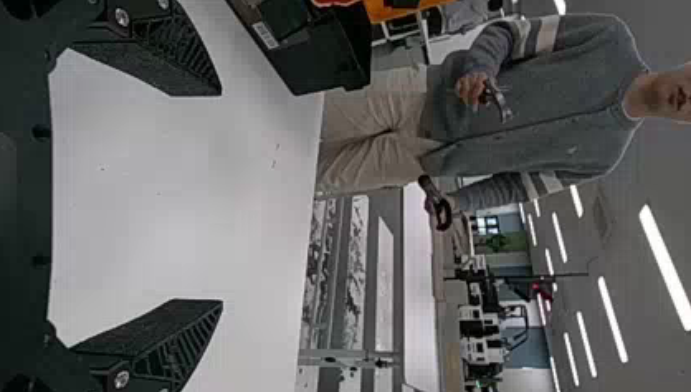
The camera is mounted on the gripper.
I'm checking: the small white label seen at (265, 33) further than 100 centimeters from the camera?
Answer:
no
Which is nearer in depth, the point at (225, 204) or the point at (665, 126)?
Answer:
the point at (225, 204)
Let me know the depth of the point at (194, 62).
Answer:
15.7 centimeters
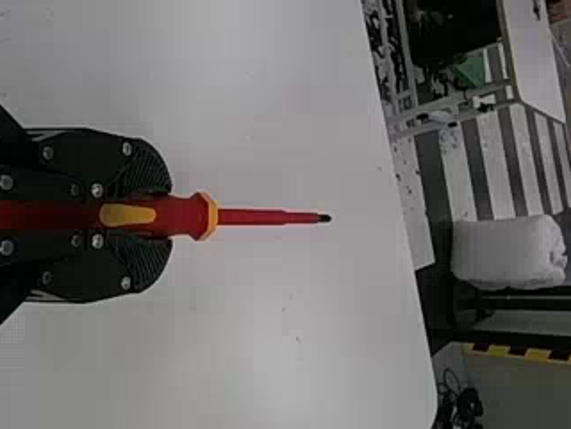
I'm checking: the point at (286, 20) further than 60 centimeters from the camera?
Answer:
no
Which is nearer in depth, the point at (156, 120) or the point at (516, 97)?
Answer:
the point at (156, 120)
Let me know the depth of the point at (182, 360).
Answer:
26.5 centimeters
